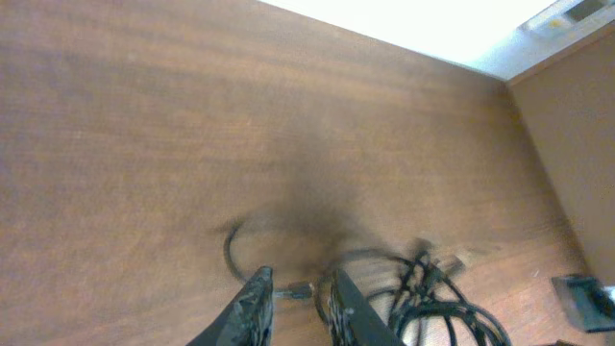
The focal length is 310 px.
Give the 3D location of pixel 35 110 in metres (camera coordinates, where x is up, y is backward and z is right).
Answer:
(0.053, -0.257, -0.228)

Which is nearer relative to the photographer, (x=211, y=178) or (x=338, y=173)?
(x=211, y=178)

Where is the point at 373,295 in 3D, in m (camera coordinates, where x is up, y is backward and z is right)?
(-0.146, -0.373, 0.078)

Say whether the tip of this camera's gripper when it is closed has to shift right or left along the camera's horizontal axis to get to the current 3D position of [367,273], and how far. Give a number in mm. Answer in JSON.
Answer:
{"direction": "right", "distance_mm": 73}

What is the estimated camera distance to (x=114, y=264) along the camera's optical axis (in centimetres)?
24.8

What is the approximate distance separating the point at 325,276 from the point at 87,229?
230mm

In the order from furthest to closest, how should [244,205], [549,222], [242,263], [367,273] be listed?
1. [549,222]
2. [367,273]
3. [244,205]
4. [242,263]

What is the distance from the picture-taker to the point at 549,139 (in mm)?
809

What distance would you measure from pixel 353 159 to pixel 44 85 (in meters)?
0.34

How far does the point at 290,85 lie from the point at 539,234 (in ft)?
2.05

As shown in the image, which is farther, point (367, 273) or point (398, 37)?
point (398, 37)

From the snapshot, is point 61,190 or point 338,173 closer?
point 61,190

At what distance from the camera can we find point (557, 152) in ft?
2.61

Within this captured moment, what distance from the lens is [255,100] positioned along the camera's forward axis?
0.38m

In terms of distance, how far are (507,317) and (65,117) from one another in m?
0.64

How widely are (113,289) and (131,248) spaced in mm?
33

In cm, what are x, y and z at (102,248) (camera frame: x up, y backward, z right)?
(-6.0, -24.8, -16.5)

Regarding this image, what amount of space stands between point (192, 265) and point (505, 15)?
718mm

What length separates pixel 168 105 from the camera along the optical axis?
32.1 cm

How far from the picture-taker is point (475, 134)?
2.185 ft

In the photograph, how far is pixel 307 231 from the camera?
0.36m

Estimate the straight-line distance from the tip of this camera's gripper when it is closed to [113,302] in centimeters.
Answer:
21.8

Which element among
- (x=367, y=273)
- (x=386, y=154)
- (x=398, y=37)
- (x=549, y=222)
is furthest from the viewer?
(x=549, y=222)

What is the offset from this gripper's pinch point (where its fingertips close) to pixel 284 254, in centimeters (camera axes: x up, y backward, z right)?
(-5.1, -23.6, -2.4)

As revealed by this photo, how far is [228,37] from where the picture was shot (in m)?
0.40

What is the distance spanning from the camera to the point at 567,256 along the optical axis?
0.70m

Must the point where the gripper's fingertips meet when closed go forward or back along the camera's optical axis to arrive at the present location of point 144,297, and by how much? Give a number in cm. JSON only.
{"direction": "forward", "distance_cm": 15.6}
